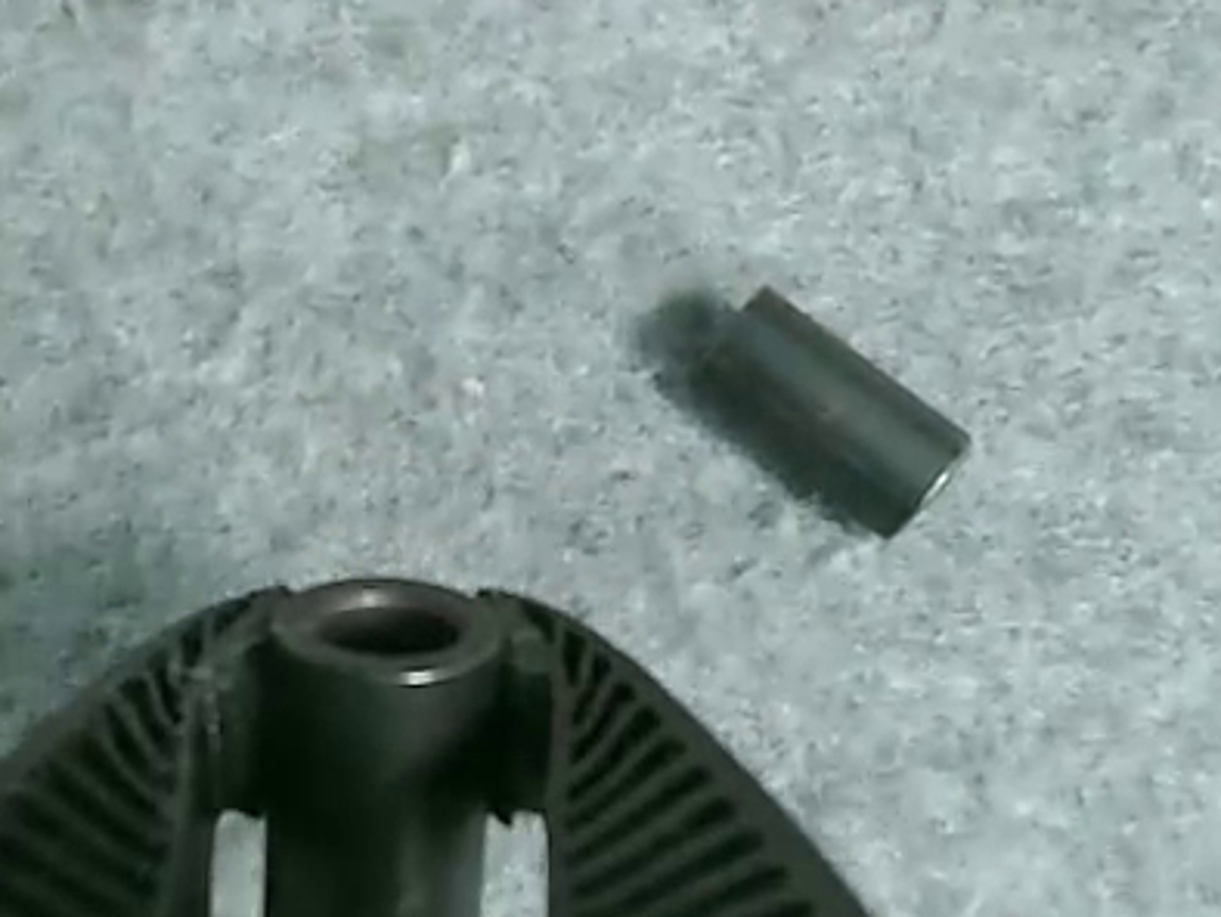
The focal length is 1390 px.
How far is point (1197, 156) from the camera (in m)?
0.215
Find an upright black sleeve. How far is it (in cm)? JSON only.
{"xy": [373, 890], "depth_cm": 11.4}
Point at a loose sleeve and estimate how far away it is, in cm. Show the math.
Position in the image: (847, 413)
Edge pixels: (711, 333), (932, 498)
Size in the image = √((932 - 711)² + (498 - 333)²) = 276 px
Physical size ≈ 3.5 cm
Distance from the camera = focal length · physical size / size in the image = 1390 · 3.5 / 276 = 17.6 cm
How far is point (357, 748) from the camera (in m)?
0.111
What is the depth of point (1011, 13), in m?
0.223
